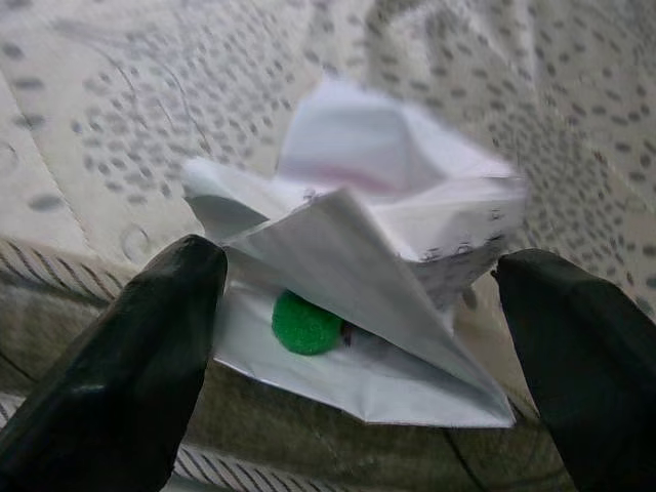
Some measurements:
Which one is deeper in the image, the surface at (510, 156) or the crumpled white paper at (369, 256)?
the surface at (510, 156)
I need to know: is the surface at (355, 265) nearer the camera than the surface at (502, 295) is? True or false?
true
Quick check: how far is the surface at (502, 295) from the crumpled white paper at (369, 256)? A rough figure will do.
4cm
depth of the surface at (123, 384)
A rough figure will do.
6cm
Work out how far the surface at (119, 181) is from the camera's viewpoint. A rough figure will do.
13cm
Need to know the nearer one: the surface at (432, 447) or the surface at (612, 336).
the surface at (612, 336)
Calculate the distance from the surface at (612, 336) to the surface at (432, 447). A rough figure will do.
8cm
